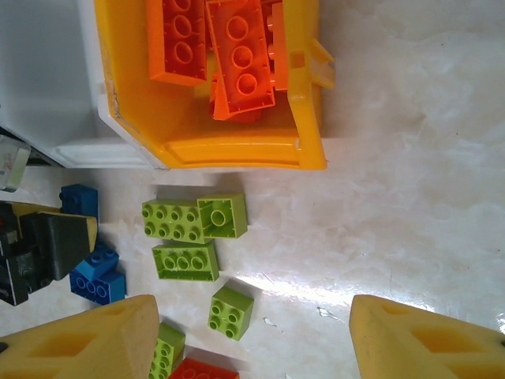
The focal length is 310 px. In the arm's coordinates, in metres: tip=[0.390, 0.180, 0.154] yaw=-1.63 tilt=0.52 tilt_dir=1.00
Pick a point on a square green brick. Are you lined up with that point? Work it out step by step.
Square green brick: at (230, 307)
Going straight down, the gripper lands at: (344, 206)
Error right in the image ~ -0.083 m
Error up in the image ~ -0.090 m
Image right, in the arm's axes = (cos(yaw), sin(yaw)) = (cos(-1.63), sin(-1.63)) = (-0.059, -0.998)
Image up, in the arm's axes = (-sin(yaw), cos(yaw)) = (0.998, -0.059)
Move = error right * image right + error up * image up = -0.083 * (-0.059, -0.998) + (-0.090) * (0.998, -0.059) = (-0.085, 0.088) m
Goal = tip + move = (0.390, 0.180) + (-0.085, 0.088) = (0.305, 0.268) m
Distance to move = sqrt((-0.085)**2 + 0.088**2) = 0.122 m
Lined up (within 0.02 m)? 0.122 >= 0.02, so no
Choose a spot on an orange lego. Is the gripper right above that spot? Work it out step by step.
Orange lego: at (176, 21)
Going straight down, the gripper lands at: (344, 206)
Error right in the image ~ -0.095 m
Error up in the image ~ 0.119 m
Image right, in the arm's axes = (cos(yaw), sin(yaw)) = (cos(-1.63), sin(-1.63)) = (-0.059, -0.998)
Image up, in the arm's axes = (-sin(yaw), cos(yaw)) = (0.998, -0.059)
Move = error right * image right + error up * image up = -0.095 * (-0.059, -0.998) + 0.119 * (0.998, -0.059) = (0.124, 0.088) m
Goal = tip + move = (0.390, 0.180) + (0.124, 0.088) = (0.514, 0.268) m
Distance to move = sqrt(0.124**2 + 0.088**2) = 0.152 m
Lined up (within 0.02 m)? 0.152 >= 0.02, so no
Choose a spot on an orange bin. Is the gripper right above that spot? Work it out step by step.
Orange bin: at (166, 114)
Going straight down, the gripper lands at: (344, 206)
Error right in the image ~ -0.112 m
Error up in the image ~ 0.063 m
Image right, in the arm's axes = (cos(yaw), sin(yaw)) = (cos(-1.63), sin(-1.63)) = (-0.059, -0.998)
Image up, in the arm's axes = (-sin(yaw), cos(yaw)) = (0.998, -0.059)
Move = error right * image right + error up * image up = -0.112 * (-0.059, -0.998) + 0.063 * (0.998, -0.059) = (0.069, 0.108) m
Goal = tip + move = (0.390, 0.180) + (0.069, 0.108) = (0.459, 0.288) m
Distance to move = sqrt(0.069**2 + 0.108**2) = 0.128 m
Lined up (within 0.02 m)? 0.128 >= 0.02, so no
